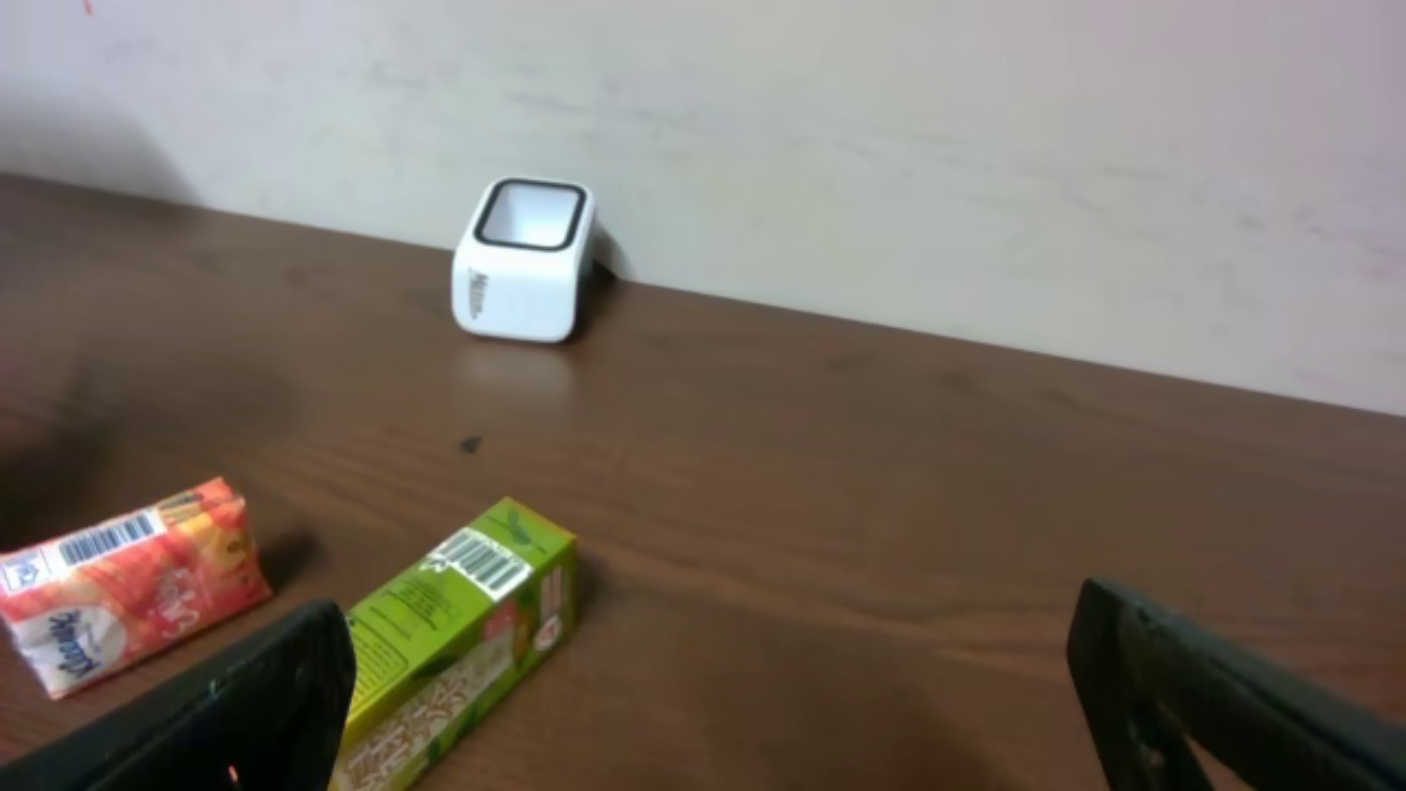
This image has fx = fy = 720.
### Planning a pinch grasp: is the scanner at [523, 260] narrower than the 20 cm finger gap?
Yes

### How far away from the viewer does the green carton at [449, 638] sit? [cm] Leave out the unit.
21.7

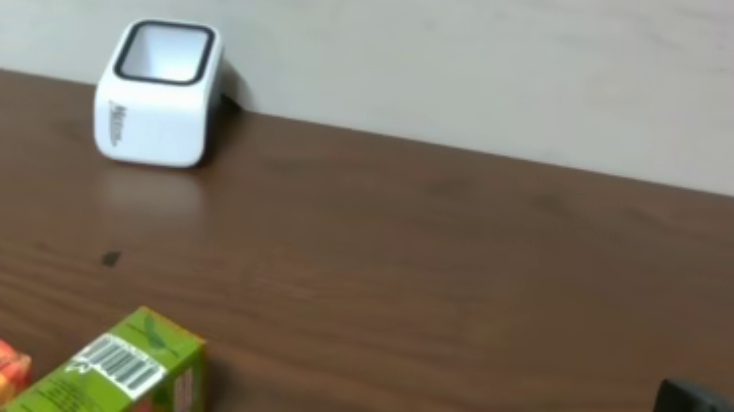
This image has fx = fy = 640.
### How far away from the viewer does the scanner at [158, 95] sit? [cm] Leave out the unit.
47.5

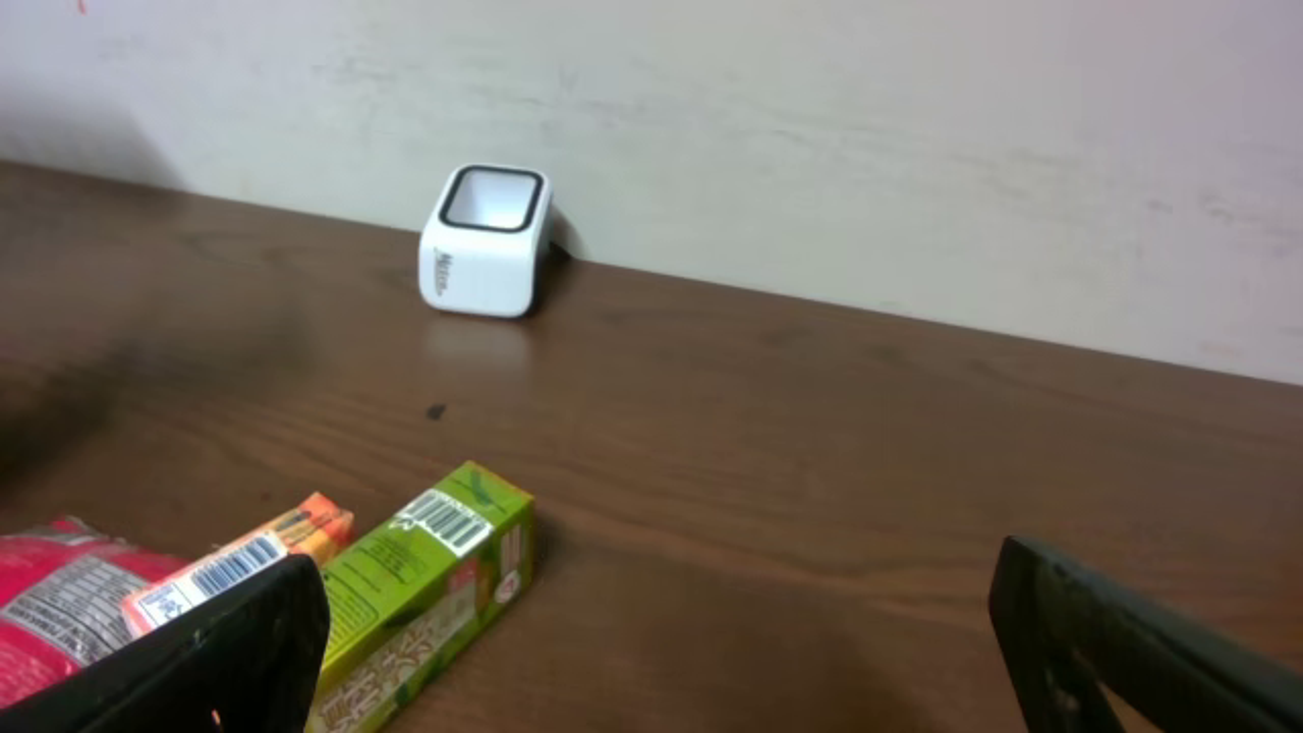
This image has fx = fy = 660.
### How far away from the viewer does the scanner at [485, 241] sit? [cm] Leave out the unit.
47.6

